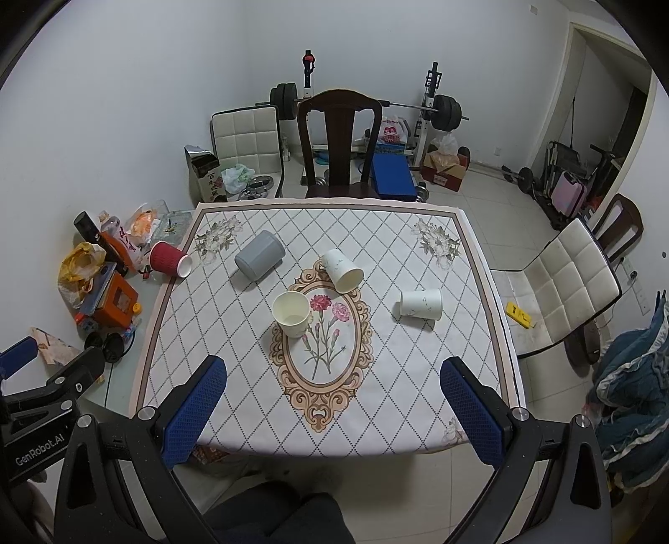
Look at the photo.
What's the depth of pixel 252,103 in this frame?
174.8 cm
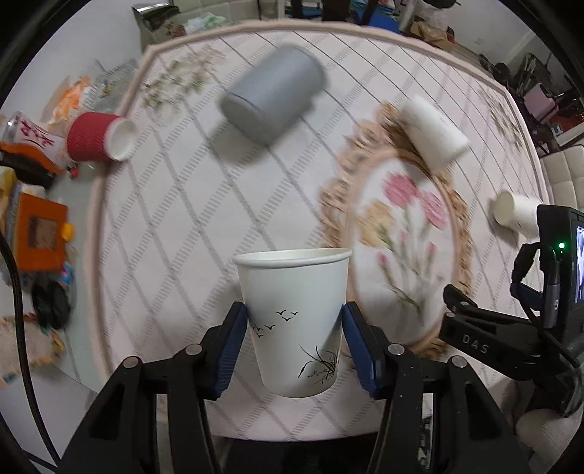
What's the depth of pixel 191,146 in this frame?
24.2 cm
